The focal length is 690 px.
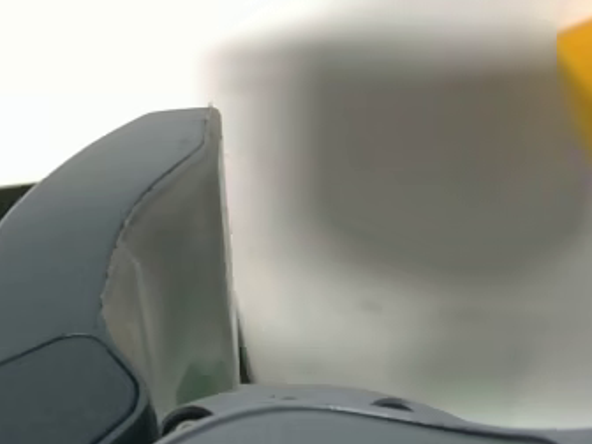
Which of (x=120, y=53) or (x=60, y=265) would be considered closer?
(x=60, y=265)

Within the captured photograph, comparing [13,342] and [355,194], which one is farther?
[355,194]

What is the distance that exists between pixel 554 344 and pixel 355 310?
73 millimetres

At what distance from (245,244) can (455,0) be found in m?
0.104

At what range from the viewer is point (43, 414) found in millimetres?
66

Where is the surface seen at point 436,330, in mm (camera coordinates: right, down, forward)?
(50, 39, 262)

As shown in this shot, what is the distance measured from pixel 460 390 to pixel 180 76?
0.167m

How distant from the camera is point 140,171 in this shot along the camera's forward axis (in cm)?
9.7

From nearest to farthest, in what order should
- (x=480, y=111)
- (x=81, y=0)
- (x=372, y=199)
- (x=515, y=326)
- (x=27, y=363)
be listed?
(x=27, y=363), (x=81, y=0), (x=480, y=111), (x=372, y=199), (x=515, y=326)

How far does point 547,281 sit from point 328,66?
0.110 metres

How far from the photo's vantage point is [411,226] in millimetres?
233

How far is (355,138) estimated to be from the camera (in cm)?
21.3

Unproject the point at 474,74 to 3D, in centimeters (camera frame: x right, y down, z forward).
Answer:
(5.0, -4.2, 19.9)

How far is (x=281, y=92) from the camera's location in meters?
0.203

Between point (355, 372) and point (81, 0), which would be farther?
point (355, 372)

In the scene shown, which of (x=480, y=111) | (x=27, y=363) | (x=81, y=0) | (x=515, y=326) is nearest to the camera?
(x=27, y=363)

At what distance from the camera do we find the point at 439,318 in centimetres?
25.8

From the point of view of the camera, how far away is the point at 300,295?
0.253m

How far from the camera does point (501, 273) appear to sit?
0.802 feet

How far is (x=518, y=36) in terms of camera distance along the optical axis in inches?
7.57

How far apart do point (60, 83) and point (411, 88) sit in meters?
0.105

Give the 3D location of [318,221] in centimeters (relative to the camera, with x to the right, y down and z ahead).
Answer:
(0.7, -0.1, 23.2)
